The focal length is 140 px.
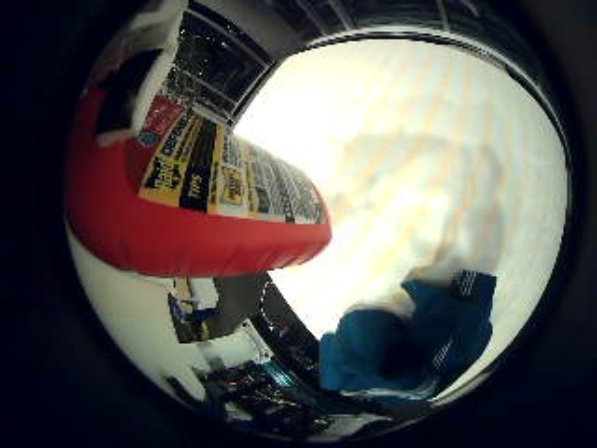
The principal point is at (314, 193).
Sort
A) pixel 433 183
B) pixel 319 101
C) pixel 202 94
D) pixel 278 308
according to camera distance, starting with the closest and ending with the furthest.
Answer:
pixel 433 183 → pixel 319 101 → pixel 278 308 → pixel 202 94

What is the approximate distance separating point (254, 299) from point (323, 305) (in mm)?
1523

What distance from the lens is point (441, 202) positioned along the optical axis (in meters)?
0.194

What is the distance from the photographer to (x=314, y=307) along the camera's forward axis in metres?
0.253

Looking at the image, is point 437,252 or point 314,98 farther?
point 314,98

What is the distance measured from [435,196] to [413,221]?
61 mm

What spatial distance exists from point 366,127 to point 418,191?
194 mm

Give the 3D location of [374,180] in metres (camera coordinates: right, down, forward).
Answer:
(0.118, -0.012, 0.277)

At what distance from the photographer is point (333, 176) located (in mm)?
332

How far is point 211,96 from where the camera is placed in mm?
2277

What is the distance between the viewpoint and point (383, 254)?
0.225m

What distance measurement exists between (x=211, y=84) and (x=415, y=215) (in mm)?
4037

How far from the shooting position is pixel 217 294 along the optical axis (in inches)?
63.53

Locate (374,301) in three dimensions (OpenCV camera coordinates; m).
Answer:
(0.107, 0.216, 0.201)

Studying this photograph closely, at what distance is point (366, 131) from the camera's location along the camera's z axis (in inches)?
12.56

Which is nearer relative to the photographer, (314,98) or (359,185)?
(359,185)

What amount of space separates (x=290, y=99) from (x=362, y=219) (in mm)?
597

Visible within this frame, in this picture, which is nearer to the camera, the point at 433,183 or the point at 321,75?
the point at 433,183

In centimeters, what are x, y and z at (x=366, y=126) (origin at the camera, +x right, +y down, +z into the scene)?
(12.4, -14.9, 32.3)

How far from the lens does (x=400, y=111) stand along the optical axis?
284 mm

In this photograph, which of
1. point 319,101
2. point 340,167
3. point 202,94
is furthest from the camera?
point 202,94

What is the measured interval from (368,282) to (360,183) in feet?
0.652

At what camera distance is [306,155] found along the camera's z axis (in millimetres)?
401
